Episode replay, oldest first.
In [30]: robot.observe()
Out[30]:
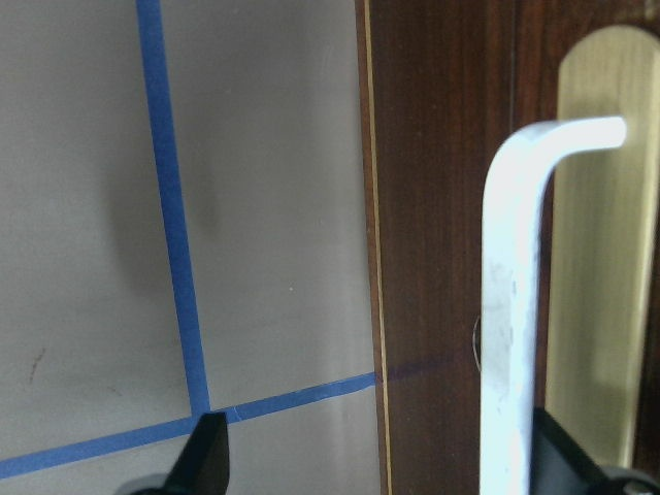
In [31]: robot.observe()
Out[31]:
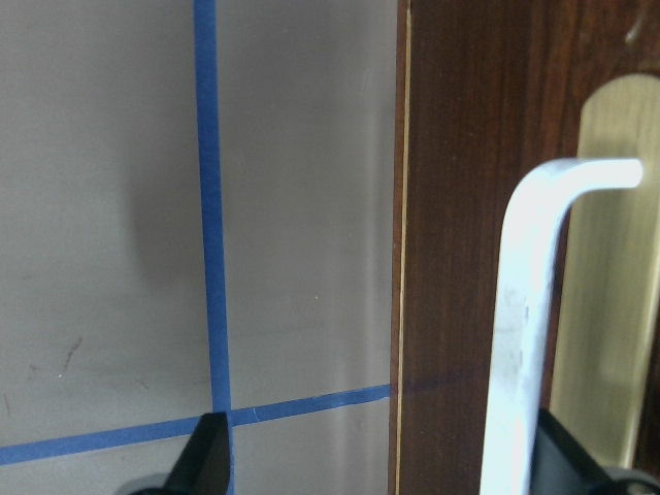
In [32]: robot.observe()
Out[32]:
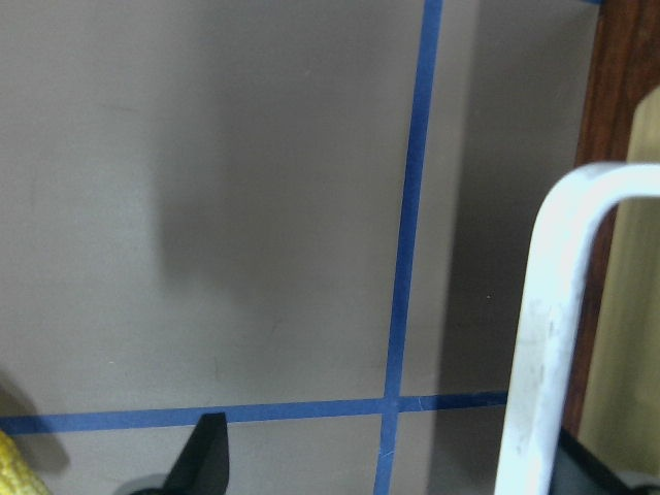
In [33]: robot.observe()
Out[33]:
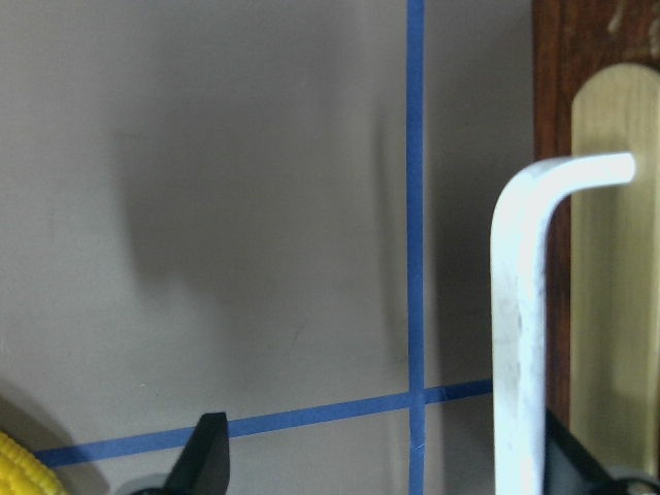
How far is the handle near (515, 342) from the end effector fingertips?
0.057 meters from the fingertips.

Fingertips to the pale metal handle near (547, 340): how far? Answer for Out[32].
0.065 meters.

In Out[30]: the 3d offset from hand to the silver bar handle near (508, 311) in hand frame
0.030 meters right, 0.048 meters up and 0.040 meters back.

